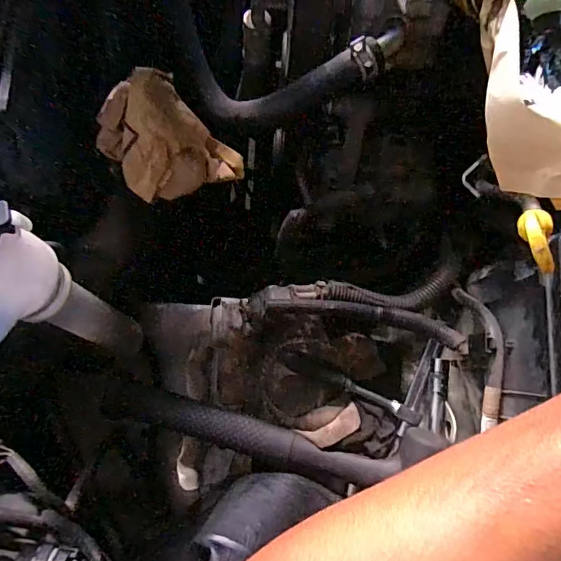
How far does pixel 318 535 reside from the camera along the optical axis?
0.220m

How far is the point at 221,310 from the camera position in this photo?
424 millimetres

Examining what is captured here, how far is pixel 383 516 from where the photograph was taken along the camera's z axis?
213 mm

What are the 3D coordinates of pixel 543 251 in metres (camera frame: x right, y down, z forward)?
(0.125, -0.014, 0.219)

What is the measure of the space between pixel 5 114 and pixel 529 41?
1.241ft

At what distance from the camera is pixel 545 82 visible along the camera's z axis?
362 mm

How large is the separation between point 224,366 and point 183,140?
0.650ft

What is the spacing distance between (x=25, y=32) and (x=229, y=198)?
201 millimetres

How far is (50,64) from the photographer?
0.297m

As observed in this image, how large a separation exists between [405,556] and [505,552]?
0.041m

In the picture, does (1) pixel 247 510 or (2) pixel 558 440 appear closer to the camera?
(2) pixel 558 440

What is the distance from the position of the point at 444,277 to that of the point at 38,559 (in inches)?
13.75

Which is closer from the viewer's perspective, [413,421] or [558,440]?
[558,440]

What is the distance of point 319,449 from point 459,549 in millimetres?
178

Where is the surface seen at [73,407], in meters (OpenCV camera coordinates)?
(-0.168, 0.104, 0.373)

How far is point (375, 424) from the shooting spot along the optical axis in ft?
1.220

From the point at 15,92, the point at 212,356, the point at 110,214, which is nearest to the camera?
the point at 15,92

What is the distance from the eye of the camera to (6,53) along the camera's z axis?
273mm

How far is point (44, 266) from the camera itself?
23.8 cm

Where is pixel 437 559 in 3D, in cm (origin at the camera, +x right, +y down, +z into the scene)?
(6.6, 11.8, 19.4)

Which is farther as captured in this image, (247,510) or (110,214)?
(110,214)

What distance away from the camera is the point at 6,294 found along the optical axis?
0.217 meters

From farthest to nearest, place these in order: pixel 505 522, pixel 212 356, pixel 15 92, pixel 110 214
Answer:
pixel 212 356 > pixel 110 214 > pixel 15 92 > pixel 505 522
